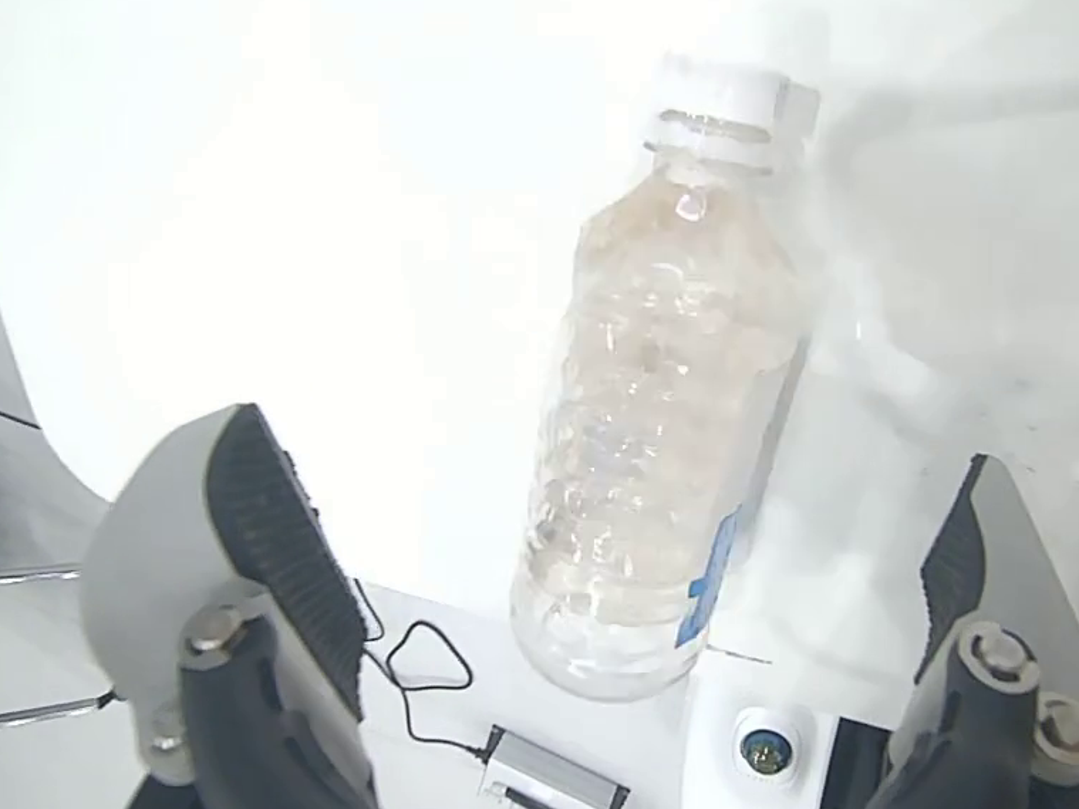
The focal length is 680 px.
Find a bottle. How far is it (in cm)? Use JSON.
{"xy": [685, 310], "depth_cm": 15.8}
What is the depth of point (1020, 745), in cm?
7.5
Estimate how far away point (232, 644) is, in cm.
7.8
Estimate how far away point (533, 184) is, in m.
0.211
